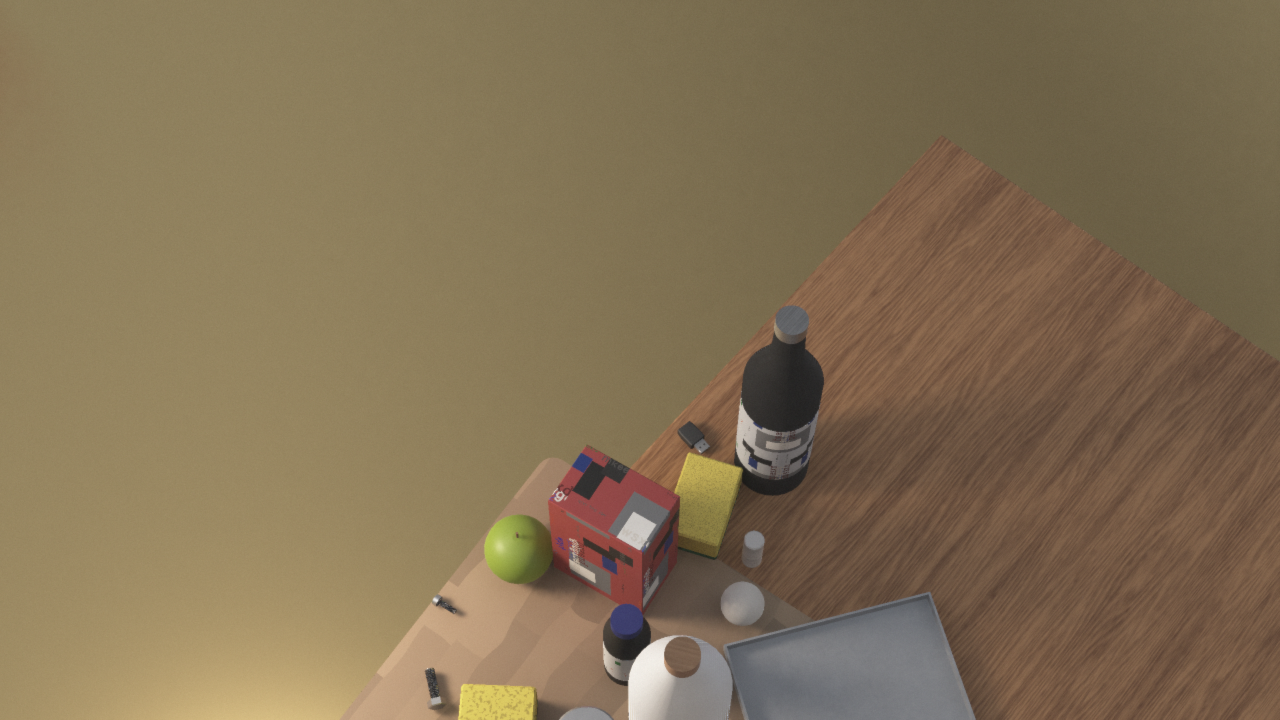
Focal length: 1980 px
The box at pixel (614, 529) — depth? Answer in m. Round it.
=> The scene depth at the box at pixel (614, 529) is 1.8 meters.
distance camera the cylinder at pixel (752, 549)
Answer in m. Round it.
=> The camera's distance to the cylinder at pixel (752, 549) comes out to 1.9 meters.
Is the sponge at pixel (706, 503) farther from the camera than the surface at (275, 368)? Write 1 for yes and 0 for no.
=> 0
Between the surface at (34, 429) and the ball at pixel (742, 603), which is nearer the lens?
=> Comparing the ball at pixel (742, 603) and the surface at (34, 429), the smaller distance from the camera belongs to the ball at pixel (742, 603).
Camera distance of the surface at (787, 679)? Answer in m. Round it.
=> The photo places the surface at (787, 679) at a depth of 1.9 meters.
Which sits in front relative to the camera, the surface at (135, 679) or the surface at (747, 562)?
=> Measured from the camera, the closer of the surface at (135, 679) and the surface at (747, 562) is the surface at (747, 562).
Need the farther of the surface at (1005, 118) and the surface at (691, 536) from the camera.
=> For the surface at (1005, 118) versus the surface at (691, 536), the deeper object is the surface at (1005, 118).
